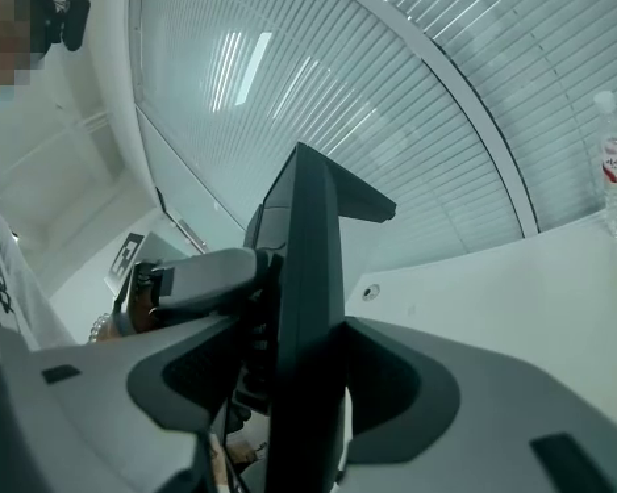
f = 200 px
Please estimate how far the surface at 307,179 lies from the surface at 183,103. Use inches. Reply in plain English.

I'd say 39.1 inches.

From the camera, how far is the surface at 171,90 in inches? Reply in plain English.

Roughly 25.5 inches.

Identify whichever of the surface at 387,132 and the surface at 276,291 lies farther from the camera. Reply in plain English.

The surface at 387,132, I'd say.

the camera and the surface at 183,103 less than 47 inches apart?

Yes

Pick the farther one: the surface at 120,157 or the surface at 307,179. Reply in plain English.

The surface at 120,157 is the farther one.

